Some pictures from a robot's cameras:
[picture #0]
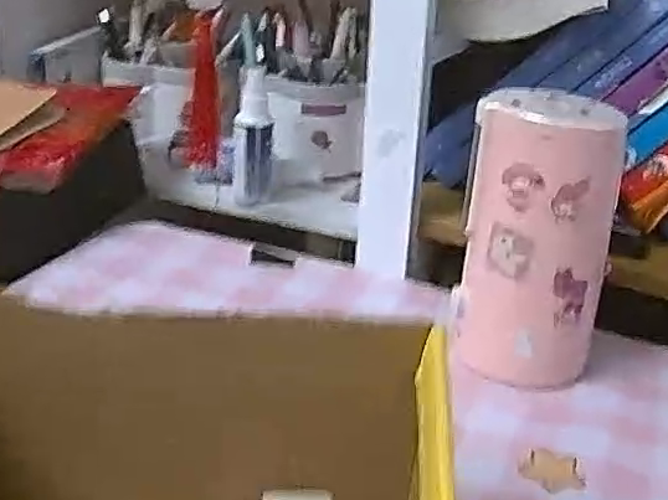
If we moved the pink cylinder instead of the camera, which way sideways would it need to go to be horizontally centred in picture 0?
left
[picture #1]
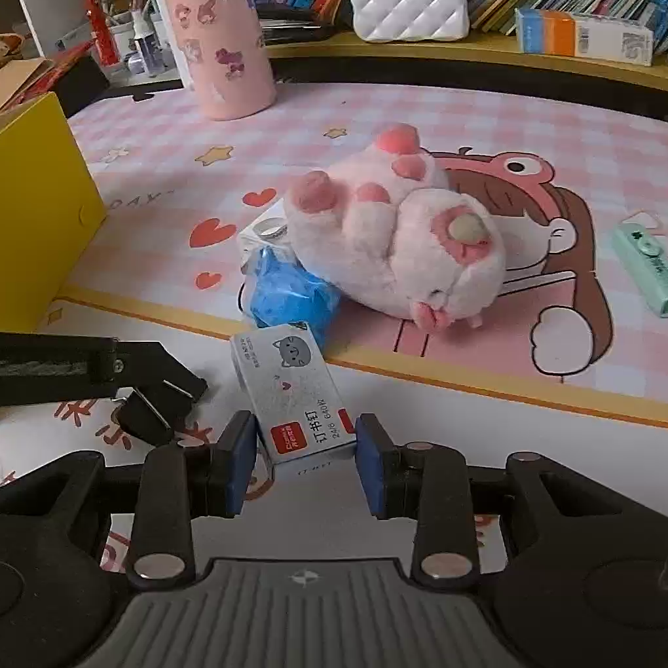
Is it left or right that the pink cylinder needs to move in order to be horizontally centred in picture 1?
right
